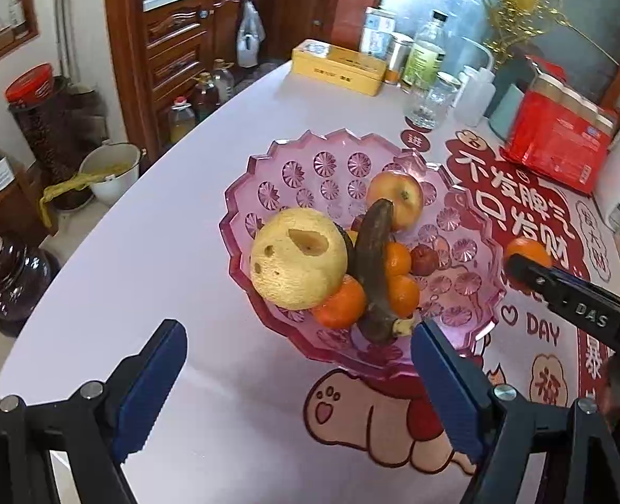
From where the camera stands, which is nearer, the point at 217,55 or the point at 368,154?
the point at 368,154

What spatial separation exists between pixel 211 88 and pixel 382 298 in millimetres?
1499

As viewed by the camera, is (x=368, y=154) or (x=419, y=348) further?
(x=368, y=154)

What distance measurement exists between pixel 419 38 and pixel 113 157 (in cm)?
124.1

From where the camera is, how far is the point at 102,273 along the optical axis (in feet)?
0.92

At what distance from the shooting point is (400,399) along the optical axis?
0.27 metres

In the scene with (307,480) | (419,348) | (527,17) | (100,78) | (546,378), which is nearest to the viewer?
(419,348)

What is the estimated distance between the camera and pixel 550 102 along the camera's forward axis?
1.418 ft

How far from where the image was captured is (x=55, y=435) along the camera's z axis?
0.178 feet

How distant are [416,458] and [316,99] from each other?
54.3 cm

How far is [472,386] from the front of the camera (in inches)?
3.05

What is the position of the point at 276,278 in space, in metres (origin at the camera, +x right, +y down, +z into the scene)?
(-0.021, 0.016, 0.200)

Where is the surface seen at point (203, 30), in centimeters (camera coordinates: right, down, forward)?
(-50.7, -106.8, 123.8)

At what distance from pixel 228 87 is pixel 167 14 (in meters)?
0.56

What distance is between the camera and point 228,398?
0.798 feet

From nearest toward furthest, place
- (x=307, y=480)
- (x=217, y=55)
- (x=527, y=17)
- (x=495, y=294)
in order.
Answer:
(x=307, y=480), (x=495, y=294), (x=527, y=17), (x=217, y=55)

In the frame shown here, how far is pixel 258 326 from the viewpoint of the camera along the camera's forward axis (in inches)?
11.22

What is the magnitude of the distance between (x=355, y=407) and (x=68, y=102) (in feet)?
4.31

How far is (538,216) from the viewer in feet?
1.53

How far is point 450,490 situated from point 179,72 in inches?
64.71

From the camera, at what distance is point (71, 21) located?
728 mm

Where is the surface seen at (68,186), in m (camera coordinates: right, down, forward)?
(-0.897, -0.235, 0.941)

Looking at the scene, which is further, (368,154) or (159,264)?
(368,154)
